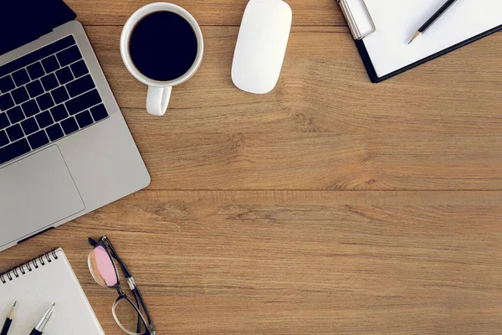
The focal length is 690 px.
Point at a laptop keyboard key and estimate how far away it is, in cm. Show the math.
Position in the image: (83, 102)
Endpoints: (67, 109), (99, 95)
Span in the image = √((99 − 67)² + (109 − 95)²) = 35 px
Actual span ≈ 3.9 cm
Depth = focal length × actual span / span in the image = 690 × 3.9 / 35 = 76.9 cm
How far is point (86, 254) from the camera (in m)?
0.82
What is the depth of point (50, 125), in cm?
77.5
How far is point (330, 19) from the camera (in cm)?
79.5
